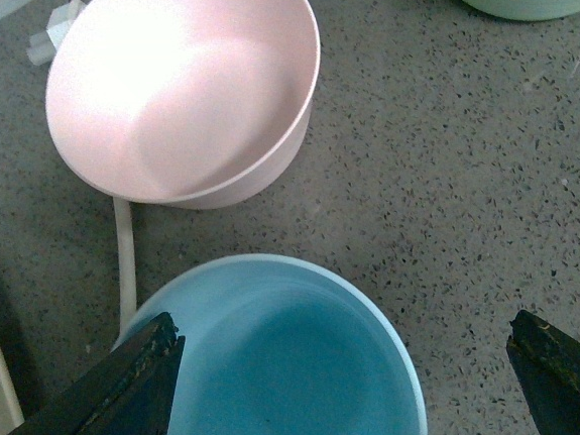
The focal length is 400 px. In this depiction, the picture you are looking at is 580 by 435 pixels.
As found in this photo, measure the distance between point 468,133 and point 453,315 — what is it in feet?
0.27

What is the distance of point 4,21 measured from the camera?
0.26 metres

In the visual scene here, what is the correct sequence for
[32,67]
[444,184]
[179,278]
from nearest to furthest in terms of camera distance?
1. [179,278]
2. [444,184]
3. [32,67]

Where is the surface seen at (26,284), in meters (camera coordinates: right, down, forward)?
(-0.132, 0.034, 0.203)

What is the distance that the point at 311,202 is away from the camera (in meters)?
0.19

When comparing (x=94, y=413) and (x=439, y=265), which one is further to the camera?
(x=439, y=265)

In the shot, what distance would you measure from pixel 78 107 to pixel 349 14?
0.14 m

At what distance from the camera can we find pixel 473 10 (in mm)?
204

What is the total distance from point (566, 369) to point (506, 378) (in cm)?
8.6

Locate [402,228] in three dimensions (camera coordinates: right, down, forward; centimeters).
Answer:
(5.0, 0.5, 17.7)

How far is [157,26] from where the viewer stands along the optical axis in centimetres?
20.2

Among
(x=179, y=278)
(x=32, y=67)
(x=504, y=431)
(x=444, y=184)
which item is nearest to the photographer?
(x=179, y=278)

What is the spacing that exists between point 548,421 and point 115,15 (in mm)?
221

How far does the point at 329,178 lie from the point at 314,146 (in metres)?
0.02

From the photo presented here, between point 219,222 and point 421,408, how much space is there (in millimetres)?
131

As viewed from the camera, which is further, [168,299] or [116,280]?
[116,280]

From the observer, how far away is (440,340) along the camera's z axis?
16.0 cm

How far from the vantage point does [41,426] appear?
0.06 m

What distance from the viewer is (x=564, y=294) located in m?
0.16

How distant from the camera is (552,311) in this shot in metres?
0.16

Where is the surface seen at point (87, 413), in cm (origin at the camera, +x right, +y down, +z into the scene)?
(-3.3, 3.2, 6.5)

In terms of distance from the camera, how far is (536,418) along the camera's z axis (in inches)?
3.43

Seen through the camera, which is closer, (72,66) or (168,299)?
(168,299)
